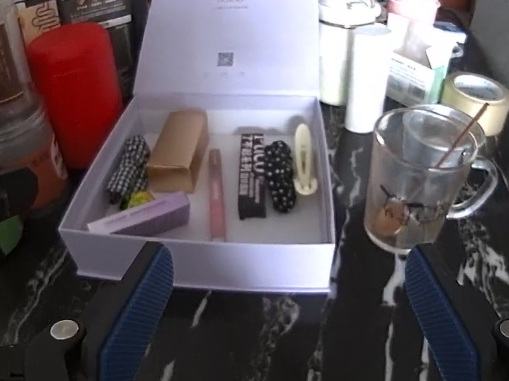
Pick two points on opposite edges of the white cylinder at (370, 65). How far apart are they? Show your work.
True size ≈ 13.7 cm
Endpoints: (364, 132), (374, 23)
Size in the image = √((374 - 364)² + (132 - 23)²) = 109 px
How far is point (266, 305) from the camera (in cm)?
29.9
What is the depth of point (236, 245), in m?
0.28
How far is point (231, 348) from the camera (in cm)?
26.6
